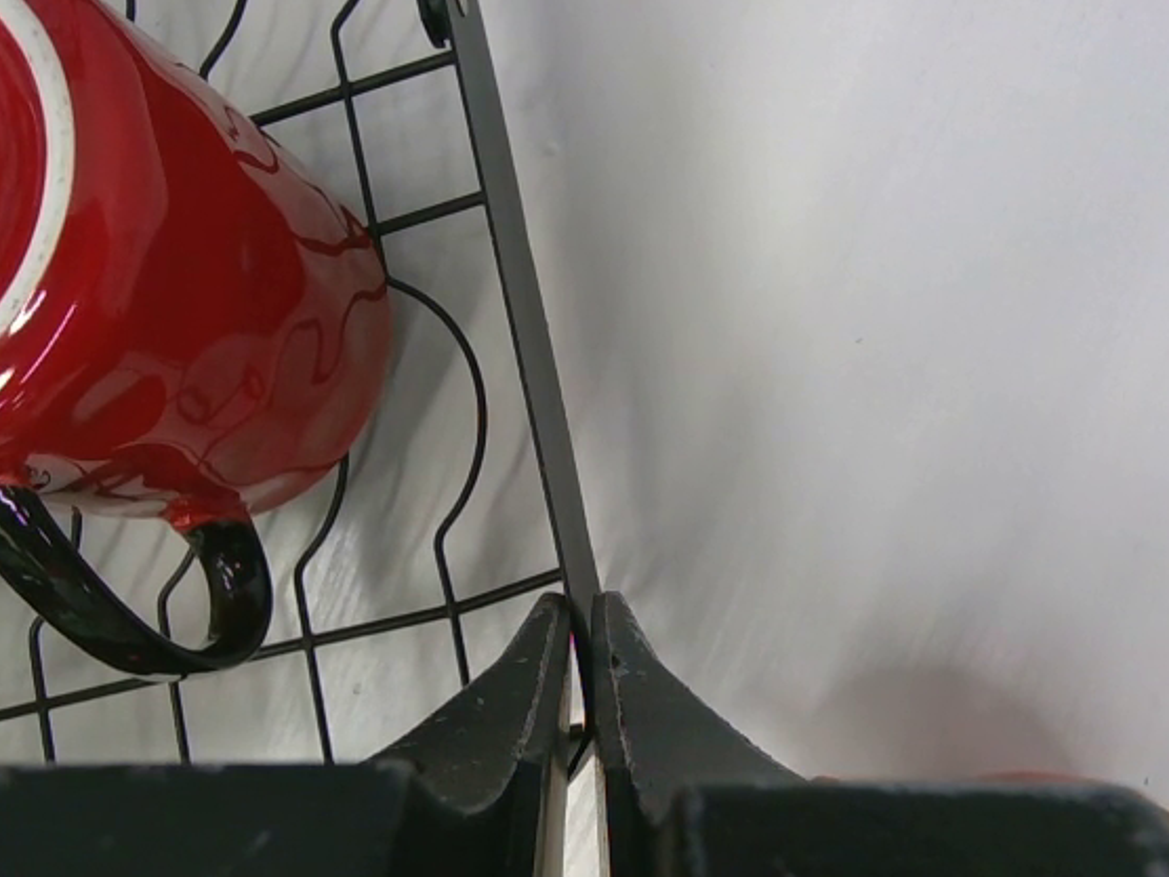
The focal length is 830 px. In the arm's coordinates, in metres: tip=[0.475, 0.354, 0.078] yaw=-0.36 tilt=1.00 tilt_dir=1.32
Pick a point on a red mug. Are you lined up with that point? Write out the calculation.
Red mug: pixel (162, 312)
Spot straight below the gripper: (620, 607)
Gap right in the image ≈ -0.056 m
Gap up in the image ≈ 0.044 m
Image right, in the arm's axes = (cos(yaw), sin(yaw)) = (cos(-0.36), sin(-0.36)) = (0.936, -0.352)
Image up, in the arm's axes = (-sin(yaw), cos(yaw)) = (0.352, 0.936)
Move = gap right × image right + gap up × image up = -0.056 × (0.936, -0.352) + 0.044 × (0.352, 0.936) = (-0.037, 0.061) m
Goal = tip + move = (0.475, 0.354) + (-0.037, 0.061) = (0.438, 0.415) m
Distance to move = √((-0.037)² + 0.061²) = 0.071 m
Lined up (within 0.02 m)? 0.071 ≥ 0.02, so no
